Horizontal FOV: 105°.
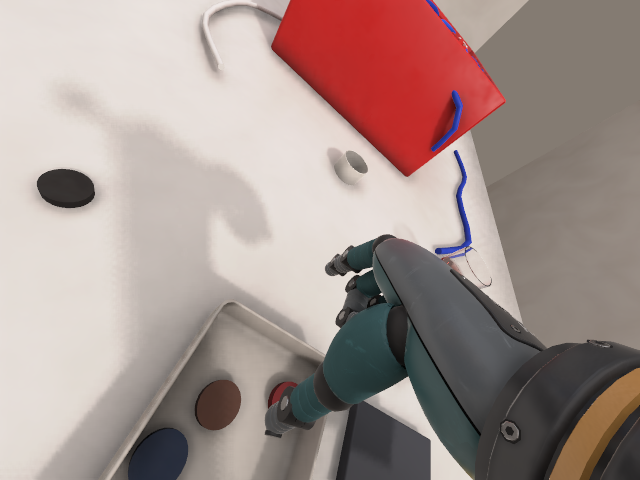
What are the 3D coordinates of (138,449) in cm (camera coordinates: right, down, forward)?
(-12.0, 13.8, 16.1)

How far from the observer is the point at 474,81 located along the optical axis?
465mm

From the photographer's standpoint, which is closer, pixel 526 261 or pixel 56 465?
pixel 56 465

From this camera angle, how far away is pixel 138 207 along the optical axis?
0.240m

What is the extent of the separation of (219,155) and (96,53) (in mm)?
173

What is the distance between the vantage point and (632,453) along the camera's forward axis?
0.038m

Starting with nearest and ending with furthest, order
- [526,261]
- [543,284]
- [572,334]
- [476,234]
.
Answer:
[476,234] → [572,334] → [543,284] → [526,261]

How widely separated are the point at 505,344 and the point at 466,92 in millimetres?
571

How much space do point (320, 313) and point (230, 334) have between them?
4.40 inches

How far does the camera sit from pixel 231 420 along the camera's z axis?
19.6 cm

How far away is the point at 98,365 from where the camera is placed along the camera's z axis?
17.7cm

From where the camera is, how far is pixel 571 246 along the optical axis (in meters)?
1.944

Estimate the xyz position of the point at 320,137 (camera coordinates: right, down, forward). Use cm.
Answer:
(0.1, -20.5, 48.9)

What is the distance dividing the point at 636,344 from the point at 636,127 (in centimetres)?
196.0

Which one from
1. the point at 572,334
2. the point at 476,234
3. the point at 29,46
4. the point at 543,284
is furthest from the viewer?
the point at 543,284

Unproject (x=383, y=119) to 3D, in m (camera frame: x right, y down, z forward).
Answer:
(0.145, -0.275, 0.559)

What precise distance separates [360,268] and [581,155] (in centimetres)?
342.2

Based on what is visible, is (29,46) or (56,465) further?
(29,46)

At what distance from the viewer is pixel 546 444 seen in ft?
0.148

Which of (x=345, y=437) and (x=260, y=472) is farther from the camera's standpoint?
(x=345, y=437)

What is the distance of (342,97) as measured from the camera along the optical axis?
554 mm

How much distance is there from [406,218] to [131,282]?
0.493 metres

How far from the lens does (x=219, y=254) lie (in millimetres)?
265
